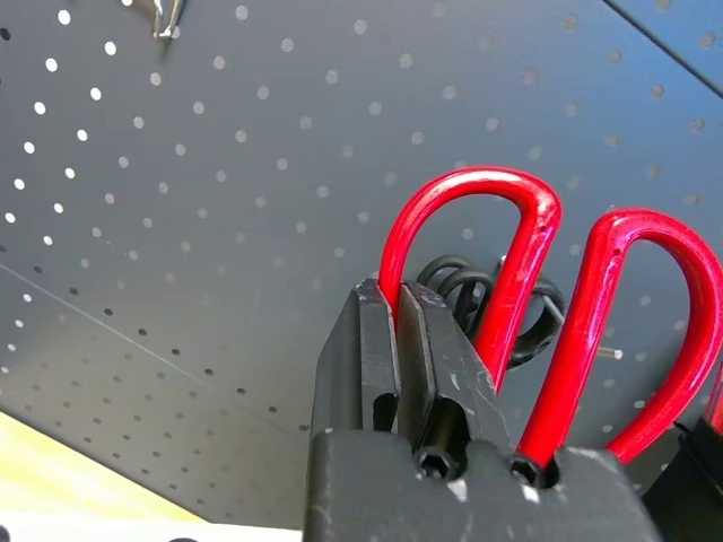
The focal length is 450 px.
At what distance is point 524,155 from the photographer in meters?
0.206

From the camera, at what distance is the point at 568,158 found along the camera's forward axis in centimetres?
20.4

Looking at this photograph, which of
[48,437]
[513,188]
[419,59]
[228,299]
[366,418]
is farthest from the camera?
[48,437]

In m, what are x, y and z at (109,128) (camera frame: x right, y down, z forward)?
(-0.128, -0.075, 0.228)

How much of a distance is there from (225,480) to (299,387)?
11.5 centimetres

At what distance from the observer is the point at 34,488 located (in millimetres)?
314

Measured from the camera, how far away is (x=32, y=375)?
314 mm

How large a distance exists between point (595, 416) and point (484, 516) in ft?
0.825

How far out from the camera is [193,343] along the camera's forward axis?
0.281 m

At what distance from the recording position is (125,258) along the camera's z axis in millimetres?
261

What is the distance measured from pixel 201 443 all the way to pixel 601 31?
0.338 m

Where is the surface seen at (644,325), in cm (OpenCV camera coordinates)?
(15.3, 2.8, 23.4)

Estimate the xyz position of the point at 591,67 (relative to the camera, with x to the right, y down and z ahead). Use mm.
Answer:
(100, -88, 187)

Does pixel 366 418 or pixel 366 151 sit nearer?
pixel 366 418

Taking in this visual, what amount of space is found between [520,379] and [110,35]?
279mm

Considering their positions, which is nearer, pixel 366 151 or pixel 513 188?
pixel 513 188

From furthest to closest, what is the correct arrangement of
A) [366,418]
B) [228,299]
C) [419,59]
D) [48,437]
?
1. [48,437]
2. [228,299]
3. [419,59]
4. [366,418]

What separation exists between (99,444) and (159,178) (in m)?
0.225

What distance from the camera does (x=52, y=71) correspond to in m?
0.219

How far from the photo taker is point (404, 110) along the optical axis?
0.204 metres

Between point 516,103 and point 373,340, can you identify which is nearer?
point 373,340

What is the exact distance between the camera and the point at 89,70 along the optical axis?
216 millimetres

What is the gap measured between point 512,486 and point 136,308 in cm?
26.9
